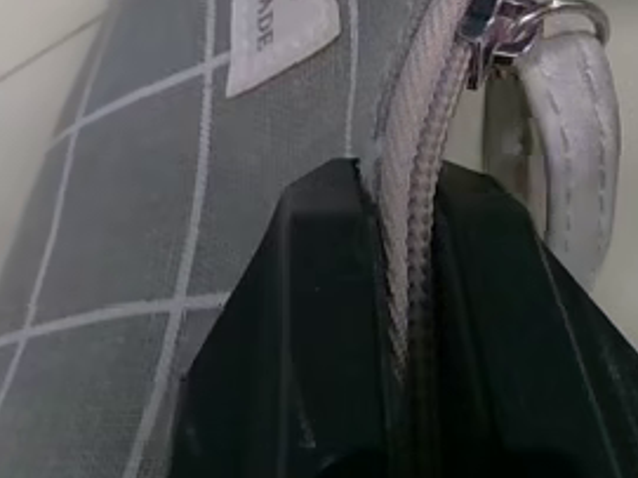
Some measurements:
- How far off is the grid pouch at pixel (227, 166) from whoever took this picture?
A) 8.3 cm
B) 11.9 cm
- B
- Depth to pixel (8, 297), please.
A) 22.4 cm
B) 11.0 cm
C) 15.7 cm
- C
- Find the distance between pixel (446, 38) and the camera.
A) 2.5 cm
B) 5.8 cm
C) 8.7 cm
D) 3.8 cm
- C
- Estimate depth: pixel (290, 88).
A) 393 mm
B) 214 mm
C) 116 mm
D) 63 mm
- C
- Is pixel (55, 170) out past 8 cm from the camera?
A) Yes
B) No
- A
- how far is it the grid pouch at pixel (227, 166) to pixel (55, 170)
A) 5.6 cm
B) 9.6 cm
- A
